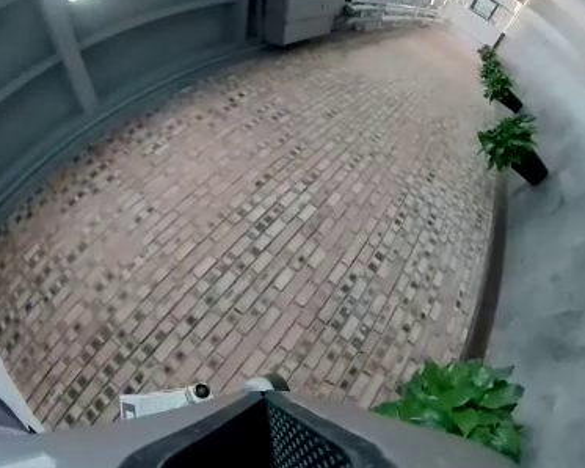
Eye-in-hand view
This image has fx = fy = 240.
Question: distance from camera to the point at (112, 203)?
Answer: Estimated at 1042 mm.

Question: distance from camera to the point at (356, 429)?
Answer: Estimated at 63 mm.

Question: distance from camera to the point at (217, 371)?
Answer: Estimated at 776 mm.

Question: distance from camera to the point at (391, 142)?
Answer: Estimated at 1748 mm.

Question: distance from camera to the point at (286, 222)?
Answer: Estimated at 1180 mm.

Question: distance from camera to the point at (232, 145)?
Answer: Estimated at 1387 mm.

